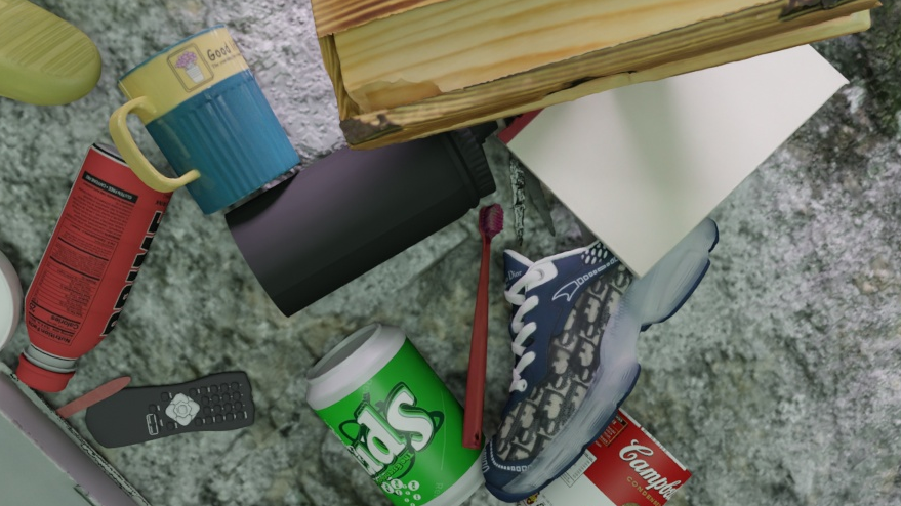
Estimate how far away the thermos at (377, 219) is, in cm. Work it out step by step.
Edge pixels: (249, 269), (489, 131)
Physical size across the view ≈ 19.9 cm
Size in the image = sqrt((489 - 249)^2 + (269 - 131)^2) = 277 px
Focal length ≈ 940 px
Depth = focal length * physical size / size in the image = 940 * 19.9 / 277 = 67.5 cm
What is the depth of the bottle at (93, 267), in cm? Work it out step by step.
Edge pixels: (130, 167), (32, 388)
Physical size across the view ≈ 17.2 cm
Size in the image = sqrt((130 - 32)^2 + (388 - 167)^2) = 242 px
Depth = focal length * physical size / size in the image = 940 * 17.2 / 242 = 66.8 cm
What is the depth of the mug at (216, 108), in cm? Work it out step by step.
Edge pixels: (154, 55), (237, 202)
Physical size across the view ≈ 11.5 cm
Size in the image = sqrt((237 - 154)^2 + (202 - 55)^2) = 169 px
Depth = focal length * physical size / size in the image = 940 * 11.5 / 169 = 64.0 cm
